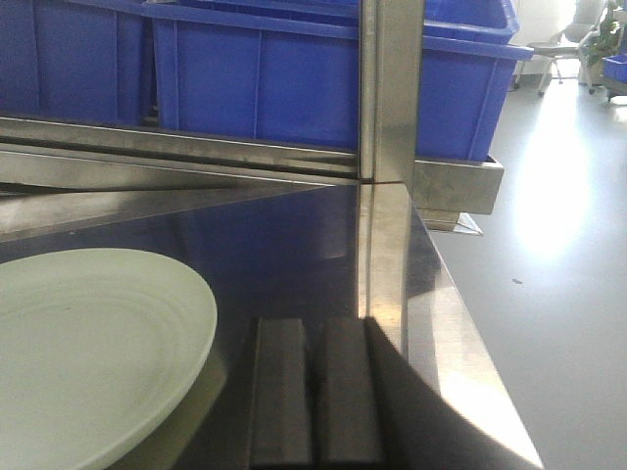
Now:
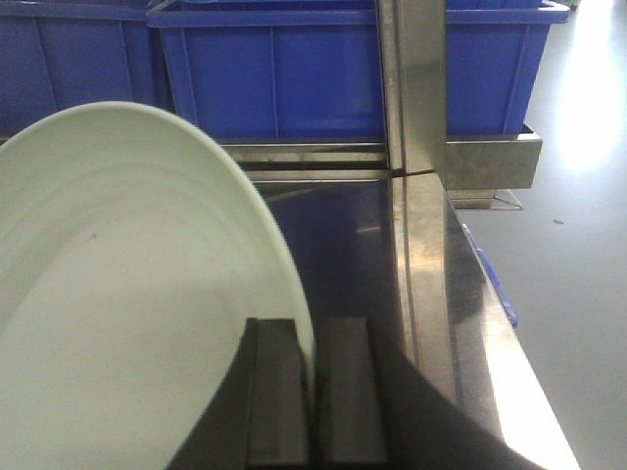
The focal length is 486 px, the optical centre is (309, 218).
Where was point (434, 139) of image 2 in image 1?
[404, 150]
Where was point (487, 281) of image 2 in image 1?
[444, 269]
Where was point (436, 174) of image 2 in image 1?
[403, 185]
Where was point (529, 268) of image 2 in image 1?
[487, 323]
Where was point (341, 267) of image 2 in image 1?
[304, 248]
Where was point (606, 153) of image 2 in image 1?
[565, 224]
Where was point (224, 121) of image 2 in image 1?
[204, 118]
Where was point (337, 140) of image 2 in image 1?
[312, 147]
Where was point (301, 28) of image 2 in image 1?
[288, 36]
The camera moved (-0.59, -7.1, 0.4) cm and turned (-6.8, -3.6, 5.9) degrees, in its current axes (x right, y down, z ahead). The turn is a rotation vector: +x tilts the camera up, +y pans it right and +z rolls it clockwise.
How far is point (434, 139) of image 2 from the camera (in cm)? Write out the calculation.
Same point in image 1: (404, 150)
Lens distortion: small
Corrected for the turn = (404, 150) rotated by (6.8, 3.6, -5.9) degrees = (428, 77)
Disparity in y = 77 - 139 = -62 px
Pixels from centre = 77 - 218 = -141 px
Depth = (focal length * move down - pixels from centre * move ahead) / disparity = (486 * (-7.1) - (-141) * 0.4) / (-62) = (-3450.6 - (-56.4)) / (-62) = -3394.2 / (-62) = 54.7 cm
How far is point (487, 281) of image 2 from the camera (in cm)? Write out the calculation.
Same point in image 1: (444, 269)
Lens distortion: small
Corrected for the turn = (444, 269) rotated by (6.8, 3.6, -5.9) degrees = (479, 196)
Disparity in y = 196 - 281 = -85 px
Pixels from centre = 196 - 218 = -22 px
Depth = (focal length * move down - pixels from centre * move ahead) / disparity = (486 * (-7.1) - (-22) * 0.4) / (-85) = (-3450.6 - (-8.8)) / (-85) = -3441.8 / (-85) = 40.5 cm
